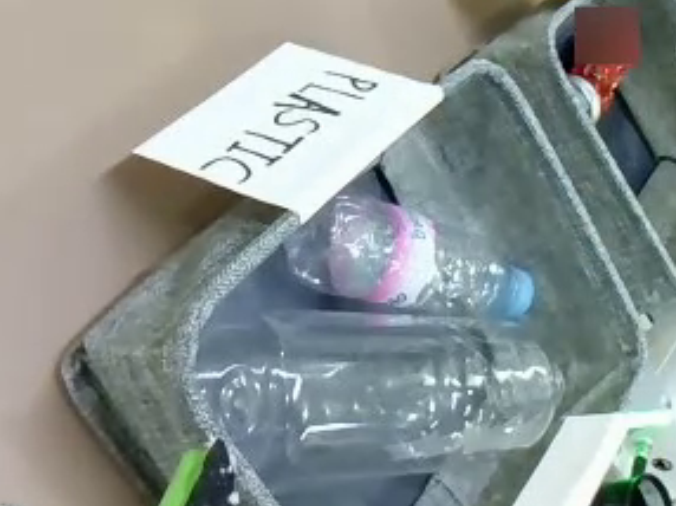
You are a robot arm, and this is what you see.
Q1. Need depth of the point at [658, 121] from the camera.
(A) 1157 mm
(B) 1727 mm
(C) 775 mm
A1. (C) 775 mm

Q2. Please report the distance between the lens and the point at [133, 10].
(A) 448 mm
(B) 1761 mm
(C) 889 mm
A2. (A) 448 mm

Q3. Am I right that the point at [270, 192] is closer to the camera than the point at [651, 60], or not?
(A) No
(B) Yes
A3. (B) Yes

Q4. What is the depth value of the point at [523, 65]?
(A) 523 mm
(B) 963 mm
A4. (A) 523 mm

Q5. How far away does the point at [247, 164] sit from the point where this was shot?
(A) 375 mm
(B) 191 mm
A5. (A) 375 mm

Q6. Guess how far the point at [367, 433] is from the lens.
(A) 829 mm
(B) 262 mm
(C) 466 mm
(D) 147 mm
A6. (C) 466 mm

